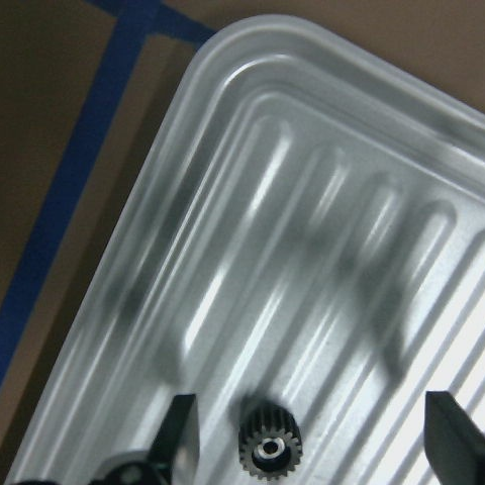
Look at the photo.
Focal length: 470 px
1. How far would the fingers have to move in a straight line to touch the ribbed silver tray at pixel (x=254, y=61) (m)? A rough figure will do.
0.12 m
